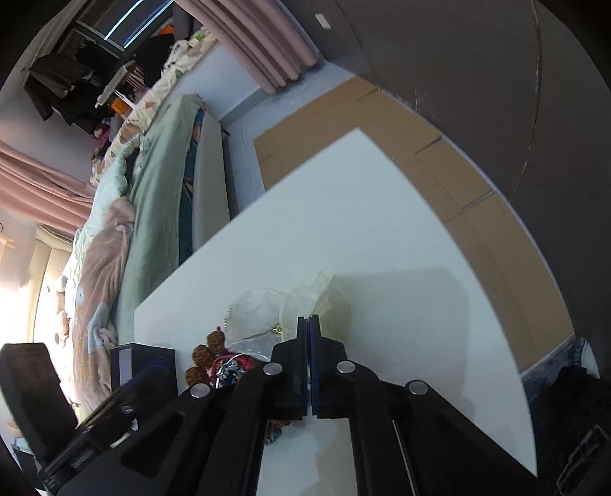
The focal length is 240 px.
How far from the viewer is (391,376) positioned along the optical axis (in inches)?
4.81

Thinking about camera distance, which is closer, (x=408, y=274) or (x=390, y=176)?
(x=408, y=274)

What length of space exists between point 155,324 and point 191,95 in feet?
4.79

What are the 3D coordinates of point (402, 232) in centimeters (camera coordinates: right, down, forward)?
(6.5, -1.9, 14.6)

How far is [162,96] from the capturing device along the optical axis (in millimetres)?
1044

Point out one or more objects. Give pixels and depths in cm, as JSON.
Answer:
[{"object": "organza pouch", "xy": [306, 301], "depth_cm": 14.1}]

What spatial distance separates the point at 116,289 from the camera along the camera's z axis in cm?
42.8

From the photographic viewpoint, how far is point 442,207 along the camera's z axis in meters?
0.56

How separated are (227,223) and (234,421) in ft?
2.65

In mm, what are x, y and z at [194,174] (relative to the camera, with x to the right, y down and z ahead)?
(-424, -336, 788)

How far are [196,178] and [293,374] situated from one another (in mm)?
875

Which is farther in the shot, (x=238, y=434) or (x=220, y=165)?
(x=220, y=165)

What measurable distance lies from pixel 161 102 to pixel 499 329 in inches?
71.86

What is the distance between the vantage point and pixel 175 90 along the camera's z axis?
3.441 ft

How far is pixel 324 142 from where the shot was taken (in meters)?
0.87

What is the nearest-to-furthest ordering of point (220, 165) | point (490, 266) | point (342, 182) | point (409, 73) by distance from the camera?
point (342, 182) < point (490, 266) < point (409, 73) < point (220, 165)

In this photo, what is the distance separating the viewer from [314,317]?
118 mm

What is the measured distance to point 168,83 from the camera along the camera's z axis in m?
0.99
